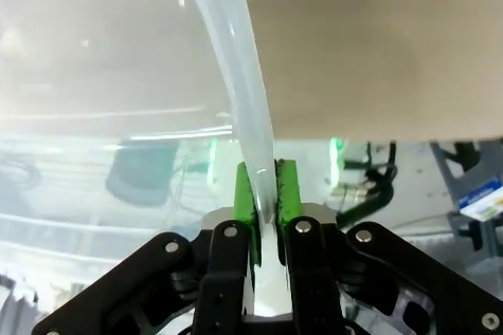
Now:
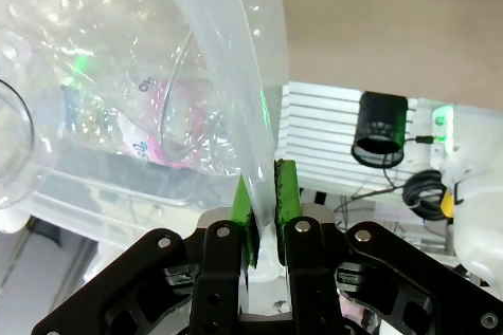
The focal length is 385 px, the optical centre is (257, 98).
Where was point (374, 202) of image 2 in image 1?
hidden
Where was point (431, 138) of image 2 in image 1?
[202, 167]
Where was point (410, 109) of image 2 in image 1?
hidden
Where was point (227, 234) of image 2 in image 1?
on the gripper
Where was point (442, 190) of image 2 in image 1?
hidden
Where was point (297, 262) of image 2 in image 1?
on the gripper
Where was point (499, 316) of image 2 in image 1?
on the gripper
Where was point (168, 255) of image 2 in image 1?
on the gripper
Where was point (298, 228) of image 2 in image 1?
on the gripper
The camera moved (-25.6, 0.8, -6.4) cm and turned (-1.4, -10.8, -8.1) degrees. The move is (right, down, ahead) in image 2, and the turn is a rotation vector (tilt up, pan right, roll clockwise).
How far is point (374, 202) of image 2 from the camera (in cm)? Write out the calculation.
Same point in image 1: hidden, so can't triangulate
Estimated depth ≈ 82.7 cm
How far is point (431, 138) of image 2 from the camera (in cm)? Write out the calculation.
Same point in image 1: (202, 167)
Lens distortion: too large to triangulate
Estimated depth ≈ 54.5 cm
